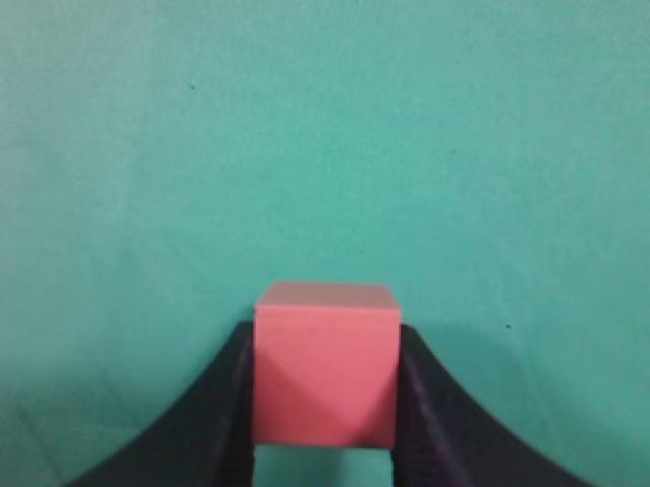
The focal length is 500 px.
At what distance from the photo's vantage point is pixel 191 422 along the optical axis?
0.077 m

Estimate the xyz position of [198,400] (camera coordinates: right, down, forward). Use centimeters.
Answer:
(-2.1, 2.9, 8.3)

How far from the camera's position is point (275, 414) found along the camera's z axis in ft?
0.335

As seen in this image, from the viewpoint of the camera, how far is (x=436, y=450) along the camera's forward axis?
72mm

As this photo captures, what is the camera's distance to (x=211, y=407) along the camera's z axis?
0.081 m

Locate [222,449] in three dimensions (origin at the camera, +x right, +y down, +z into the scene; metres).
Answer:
(-0.015, 0.032, 0.071)

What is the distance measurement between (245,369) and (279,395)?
18 millimetres

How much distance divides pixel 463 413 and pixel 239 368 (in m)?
0.040

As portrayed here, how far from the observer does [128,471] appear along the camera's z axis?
6.4cm

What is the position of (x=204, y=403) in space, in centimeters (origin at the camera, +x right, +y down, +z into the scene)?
(-2.0, 2.9, 8.2)

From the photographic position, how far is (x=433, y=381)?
90 millimetres

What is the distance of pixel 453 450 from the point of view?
7.0cm

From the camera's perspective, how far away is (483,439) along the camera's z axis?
0.073 meters

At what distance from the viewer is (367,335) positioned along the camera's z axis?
109 mm
